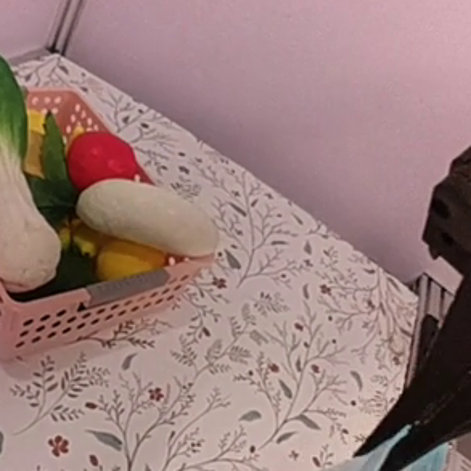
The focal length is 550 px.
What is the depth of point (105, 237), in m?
0.494
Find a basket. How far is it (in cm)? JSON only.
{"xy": [21, 328], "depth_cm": 39.9}
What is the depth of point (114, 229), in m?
0.465
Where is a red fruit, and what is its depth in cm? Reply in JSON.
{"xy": [100, 155], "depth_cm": 49.5}
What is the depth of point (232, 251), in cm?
65.8
